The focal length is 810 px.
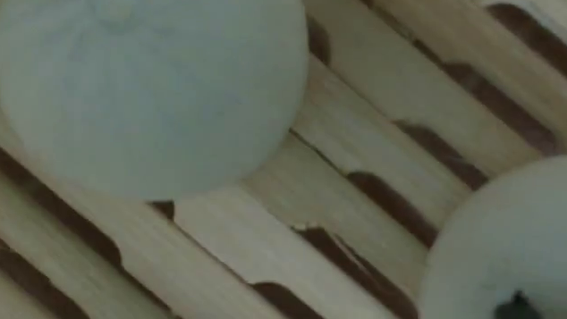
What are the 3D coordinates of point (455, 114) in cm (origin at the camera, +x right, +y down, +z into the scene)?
(3.0, -0.8, 14.2)

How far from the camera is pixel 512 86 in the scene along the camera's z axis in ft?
0.47

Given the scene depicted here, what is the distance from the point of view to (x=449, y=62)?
14.3 centimetres

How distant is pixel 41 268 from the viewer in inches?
5.70

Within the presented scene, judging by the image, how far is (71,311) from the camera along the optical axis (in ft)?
0.47

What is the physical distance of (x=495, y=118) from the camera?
0.467 ft

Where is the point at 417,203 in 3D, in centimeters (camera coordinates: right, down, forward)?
(2.4, 0.8, 14.2)

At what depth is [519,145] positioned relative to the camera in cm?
14.2

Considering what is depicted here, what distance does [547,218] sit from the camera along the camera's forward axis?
0.427 feet

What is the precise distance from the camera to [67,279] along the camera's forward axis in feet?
0.47
